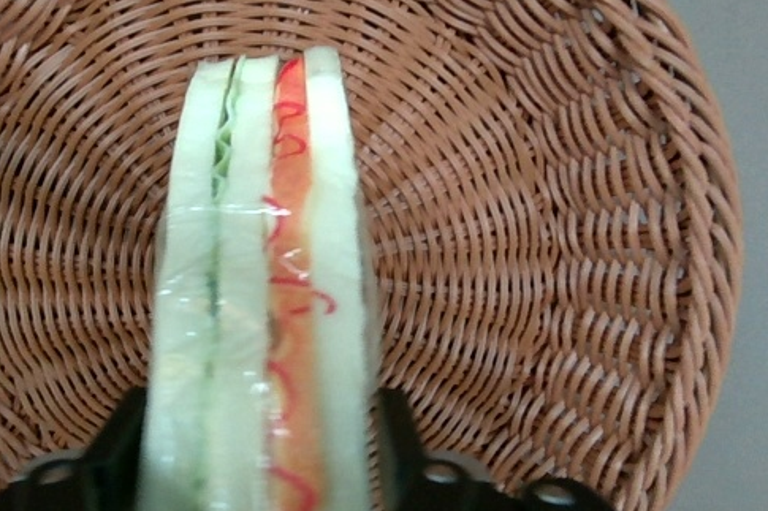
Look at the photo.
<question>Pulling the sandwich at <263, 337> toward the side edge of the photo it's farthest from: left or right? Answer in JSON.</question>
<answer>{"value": "right"}</answer>
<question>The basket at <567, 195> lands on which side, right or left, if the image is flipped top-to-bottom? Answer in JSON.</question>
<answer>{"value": "right"}</answer>
